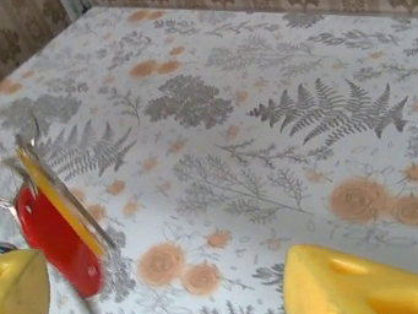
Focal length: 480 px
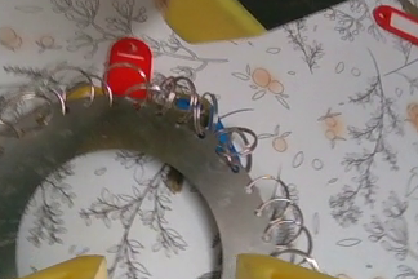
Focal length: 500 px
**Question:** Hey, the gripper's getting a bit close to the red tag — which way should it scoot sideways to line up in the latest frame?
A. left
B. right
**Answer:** B

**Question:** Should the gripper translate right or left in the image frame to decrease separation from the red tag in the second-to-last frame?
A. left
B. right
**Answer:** A

